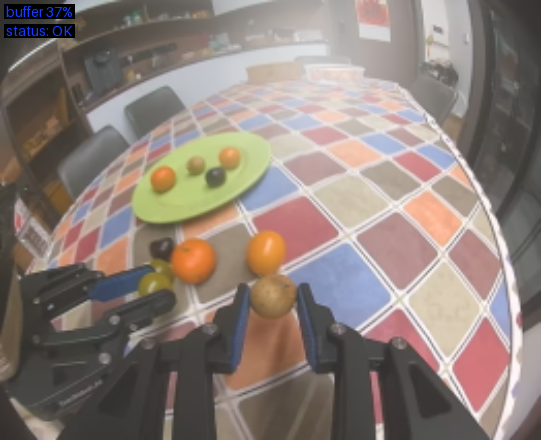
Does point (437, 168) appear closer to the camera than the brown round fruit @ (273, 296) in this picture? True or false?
false

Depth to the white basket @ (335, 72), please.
It's roughly 24.5 inches from the lens.

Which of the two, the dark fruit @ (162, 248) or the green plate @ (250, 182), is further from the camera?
The green plate, by depth.

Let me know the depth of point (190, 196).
Approximately 10.2 inches.

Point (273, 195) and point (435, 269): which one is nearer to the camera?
Point (435, 269), by the look of it.

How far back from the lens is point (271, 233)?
Point (271, 233) sits about 6.7 inches away.

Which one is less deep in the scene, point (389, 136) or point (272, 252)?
Point (272, 252) is the nearer one.

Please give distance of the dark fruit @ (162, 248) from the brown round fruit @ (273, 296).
Straight line: 5.4 inches.

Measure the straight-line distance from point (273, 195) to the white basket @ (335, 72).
My estimate is 29.3 inches.

